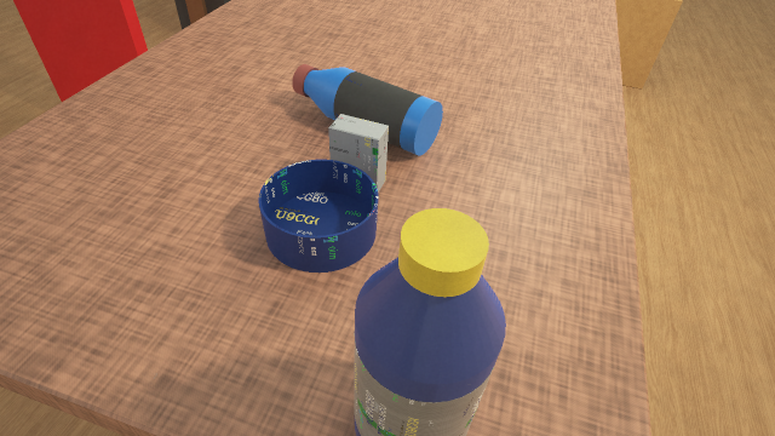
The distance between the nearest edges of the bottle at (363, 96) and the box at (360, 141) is 0.033 meters.
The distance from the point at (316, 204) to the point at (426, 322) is 0.227 meters.
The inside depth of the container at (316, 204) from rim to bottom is 0.031 meters.
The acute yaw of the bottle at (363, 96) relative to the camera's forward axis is 59°.
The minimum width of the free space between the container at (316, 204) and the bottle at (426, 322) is 0.083 meters.
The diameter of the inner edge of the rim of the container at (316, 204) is 0.080 meters.
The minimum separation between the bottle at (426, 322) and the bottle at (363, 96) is 0.198 meters.
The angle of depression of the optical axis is 44°.
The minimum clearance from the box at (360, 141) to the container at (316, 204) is 0.011 meters.
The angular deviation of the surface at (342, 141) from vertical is 0°.
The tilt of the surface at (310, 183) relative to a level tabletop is 89°.
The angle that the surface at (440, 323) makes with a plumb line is 31°.
